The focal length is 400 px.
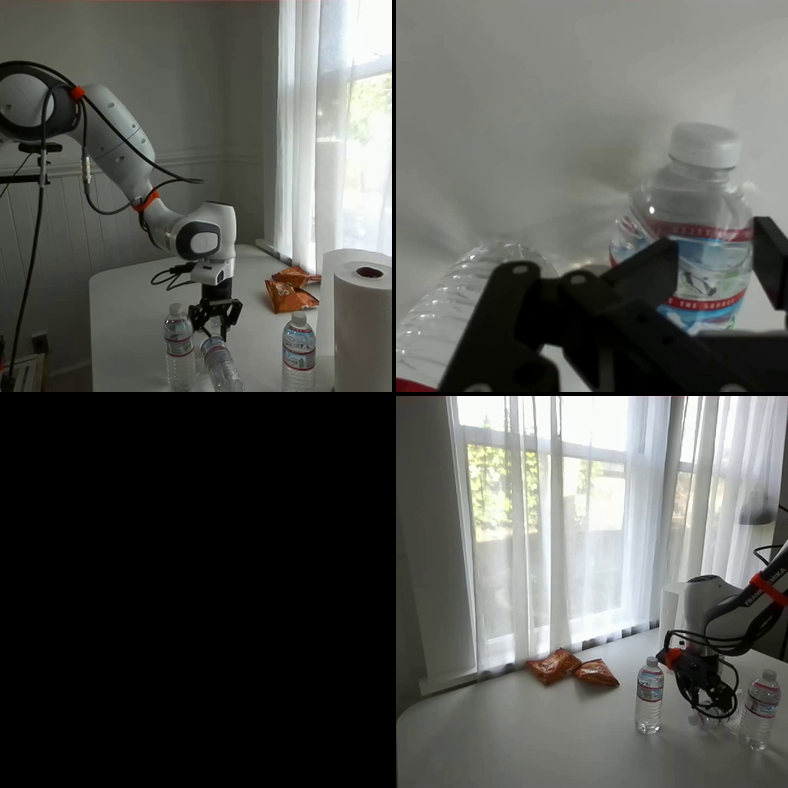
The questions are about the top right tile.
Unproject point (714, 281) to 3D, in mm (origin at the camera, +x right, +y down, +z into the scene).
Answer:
(50, 35, 160)

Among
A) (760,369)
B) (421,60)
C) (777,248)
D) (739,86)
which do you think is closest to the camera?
(760,369)

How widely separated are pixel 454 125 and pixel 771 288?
0.164 m

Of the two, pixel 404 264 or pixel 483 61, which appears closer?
pixel 483 61

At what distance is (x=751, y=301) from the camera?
219mm

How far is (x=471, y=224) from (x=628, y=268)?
12.9 centimetres

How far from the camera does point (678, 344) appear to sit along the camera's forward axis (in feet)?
0.270

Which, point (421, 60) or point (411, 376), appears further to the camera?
point (421, 60)

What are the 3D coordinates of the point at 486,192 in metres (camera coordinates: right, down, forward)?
(-0.055, -0.002, 0.220)

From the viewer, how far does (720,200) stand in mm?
168

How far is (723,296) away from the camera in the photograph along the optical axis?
6.35 inches

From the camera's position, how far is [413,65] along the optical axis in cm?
19.8

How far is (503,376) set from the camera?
0.083m

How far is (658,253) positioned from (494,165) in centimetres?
11.2

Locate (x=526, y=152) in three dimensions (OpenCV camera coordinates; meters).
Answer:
(-0.032, -0.022, 0.206)

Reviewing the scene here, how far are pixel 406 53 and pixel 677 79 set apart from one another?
4.93 inches

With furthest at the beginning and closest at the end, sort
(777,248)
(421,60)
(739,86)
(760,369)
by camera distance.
1. (421,60)
2. (739,86)
3. (777,248)
4. (760,369)

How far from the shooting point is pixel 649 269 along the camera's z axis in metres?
0.122

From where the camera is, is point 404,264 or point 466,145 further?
point 404,264

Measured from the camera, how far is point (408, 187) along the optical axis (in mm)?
226

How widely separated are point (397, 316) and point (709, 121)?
227 millimetres

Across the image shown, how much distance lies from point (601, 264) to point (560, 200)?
0.145 feet

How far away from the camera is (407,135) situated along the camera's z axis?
21.3 cm
